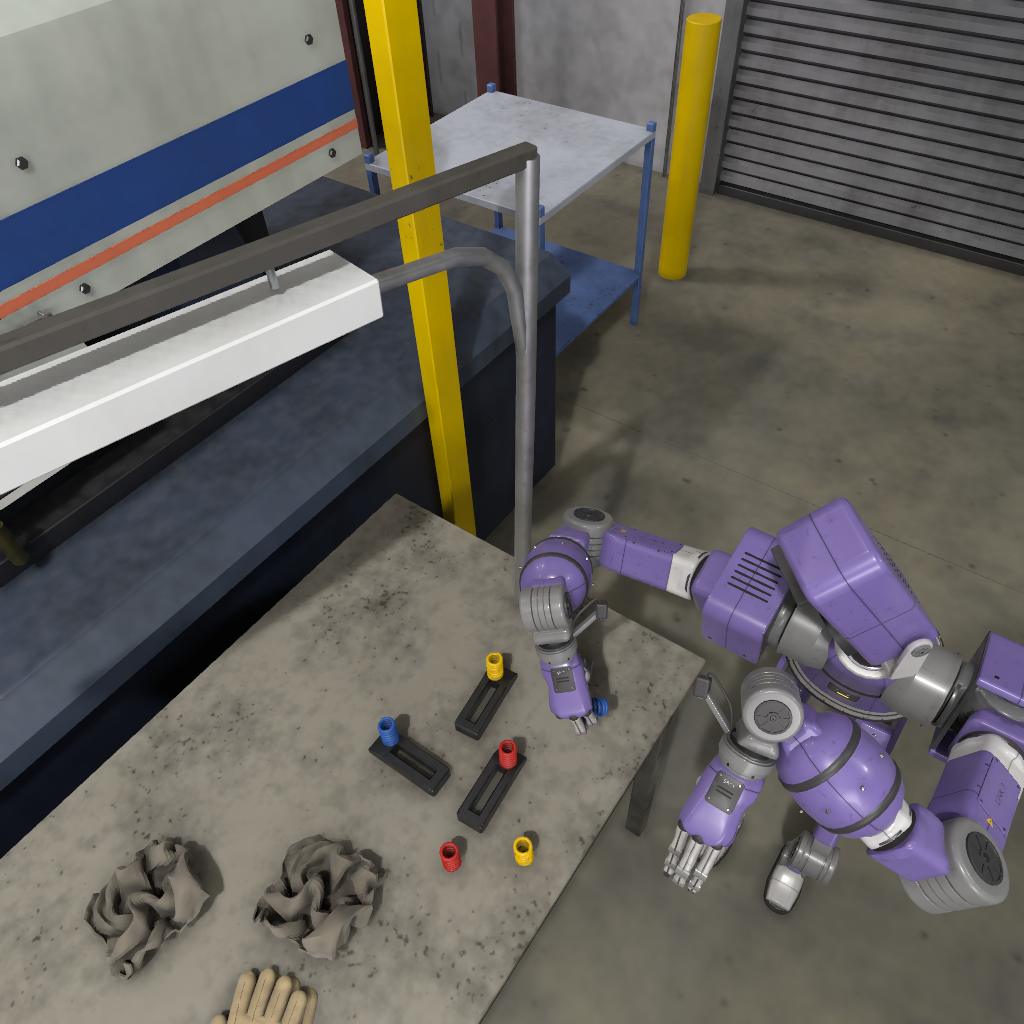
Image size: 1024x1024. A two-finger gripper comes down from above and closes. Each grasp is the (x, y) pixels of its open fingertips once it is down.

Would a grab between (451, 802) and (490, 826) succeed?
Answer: No

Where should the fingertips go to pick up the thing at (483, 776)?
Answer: [[476, 774], [508, 804]]

